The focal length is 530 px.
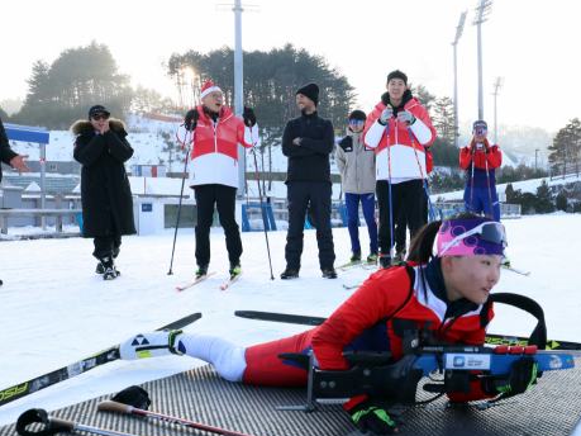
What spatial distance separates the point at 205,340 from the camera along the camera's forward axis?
227 centimetres

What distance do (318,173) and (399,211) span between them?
0.88 metres

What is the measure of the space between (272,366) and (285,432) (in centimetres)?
43

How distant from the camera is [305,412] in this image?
5.84 feet

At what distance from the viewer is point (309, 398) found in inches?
68.3

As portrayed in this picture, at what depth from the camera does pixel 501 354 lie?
5.16 feet

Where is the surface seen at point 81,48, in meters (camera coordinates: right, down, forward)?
(-23.28, -18.84, 59.95)

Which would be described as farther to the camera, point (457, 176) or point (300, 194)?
point (457, 176)

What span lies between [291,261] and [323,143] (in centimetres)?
118

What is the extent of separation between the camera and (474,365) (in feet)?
5.17

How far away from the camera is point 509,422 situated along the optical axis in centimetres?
171

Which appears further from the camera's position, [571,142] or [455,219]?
[571,142]

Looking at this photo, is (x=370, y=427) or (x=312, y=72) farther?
(x=312, y=72)

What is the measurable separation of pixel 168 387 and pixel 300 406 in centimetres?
55

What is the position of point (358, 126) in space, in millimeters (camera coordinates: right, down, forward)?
(838, -1123, 6488)

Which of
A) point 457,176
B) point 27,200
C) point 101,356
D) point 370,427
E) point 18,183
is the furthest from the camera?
point 457,176

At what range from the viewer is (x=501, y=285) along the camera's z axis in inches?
175

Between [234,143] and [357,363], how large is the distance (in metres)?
3.70

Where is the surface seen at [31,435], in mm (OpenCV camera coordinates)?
(-753, 630, 1548)

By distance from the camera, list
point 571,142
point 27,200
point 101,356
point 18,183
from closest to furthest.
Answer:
1. point 101,356
2. point 27,200
3. point 18,183
4. point 571,142

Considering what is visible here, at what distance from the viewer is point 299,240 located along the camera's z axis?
5.17m

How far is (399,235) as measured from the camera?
509 centimetres

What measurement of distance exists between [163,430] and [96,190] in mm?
3913
